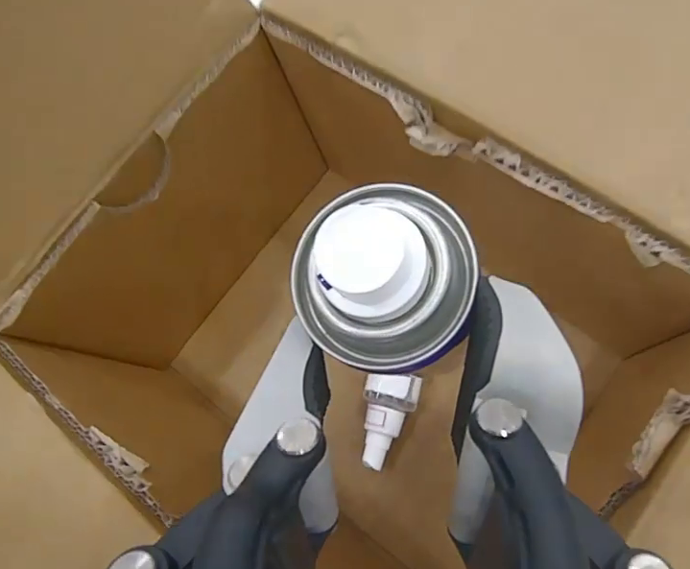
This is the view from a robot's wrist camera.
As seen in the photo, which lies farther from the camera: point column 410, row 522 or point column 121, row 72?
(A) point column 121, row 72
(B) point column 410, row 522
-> (B)
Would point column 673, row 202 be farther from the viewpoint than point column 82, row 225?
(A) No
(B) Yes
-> (A)
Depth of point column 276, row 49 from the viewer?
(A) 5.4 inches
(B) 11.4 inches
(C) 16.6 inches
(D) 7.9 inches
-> (B)
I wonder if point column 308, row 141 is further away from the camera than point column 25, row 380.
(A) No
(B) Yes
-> (B)
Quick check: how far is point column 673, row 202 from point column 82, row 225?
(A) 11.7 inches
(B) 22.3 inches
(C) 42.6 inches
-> (A)
